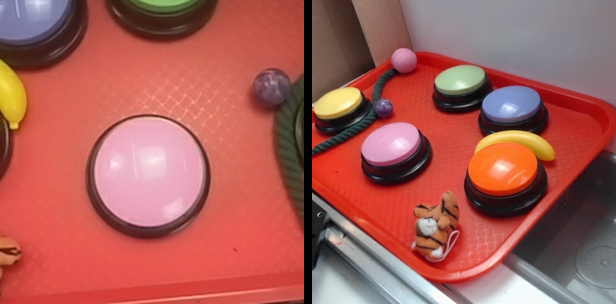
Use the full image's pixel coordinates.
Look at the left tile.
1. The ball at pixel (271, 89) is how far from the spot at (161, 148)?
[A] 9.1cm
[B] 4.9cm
A
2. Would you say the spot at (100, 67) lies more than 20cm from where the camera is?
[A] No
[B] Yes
B
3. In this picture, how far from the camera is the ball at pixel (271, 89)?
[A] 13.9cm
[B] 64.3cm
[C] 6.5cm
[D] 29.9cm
D
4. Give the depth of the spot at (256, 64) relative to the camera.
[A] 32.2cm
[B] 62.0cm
A
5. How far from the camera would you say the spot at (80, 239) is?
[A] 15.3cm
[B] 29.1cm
B
